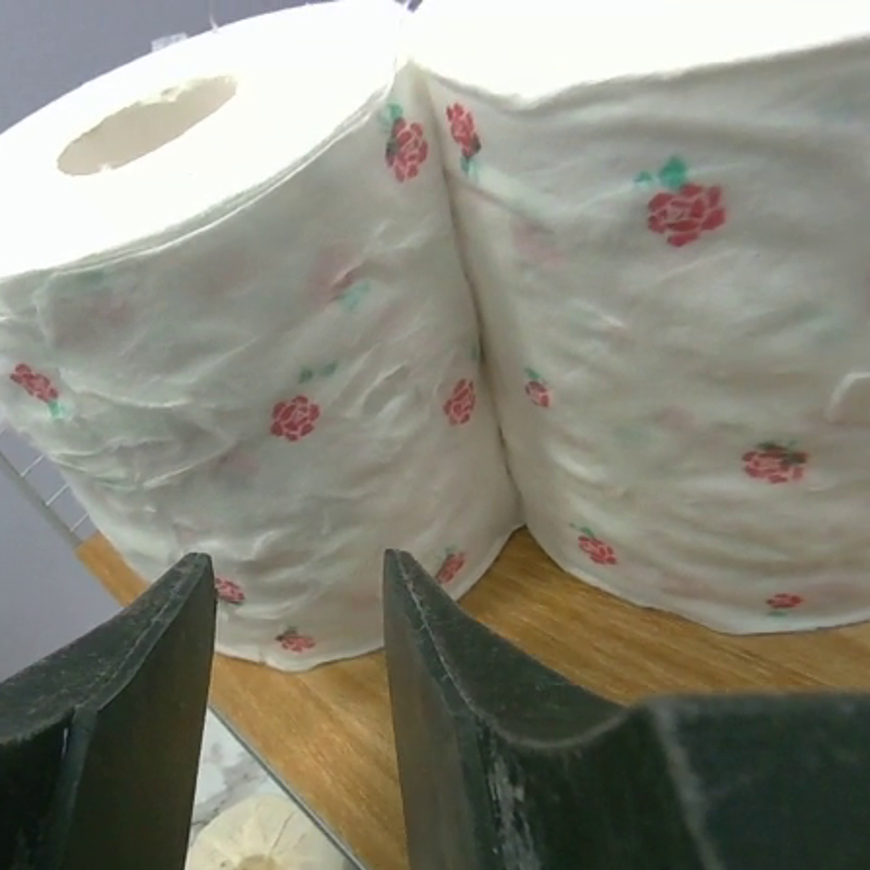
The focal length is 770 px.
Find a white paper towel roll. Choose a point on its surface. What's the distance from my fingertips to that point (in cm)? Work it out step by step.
Where the fingertips would meet: at (295, 572), depth ~ 14.9 cm
White paper towel roll: at (193, 277), depth ~ 11.5 cm
Forward = object depth - fingertip depth = 11.5 - 14.9 = -3.4 cm
Right of the fingertips ~ -1.4 cm
Down from the fingertips ~ -4.9 cm
Total distance = sqrt(forward**2 + right**2 + down**2) = sqrt((-3.4)**2 + (-1.4)**2 + (-4.9)**2) = 6.1 cm
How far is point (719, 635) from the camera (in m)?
0.156
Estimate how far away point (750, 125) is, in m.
0.085
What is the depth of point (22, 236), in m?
0.126
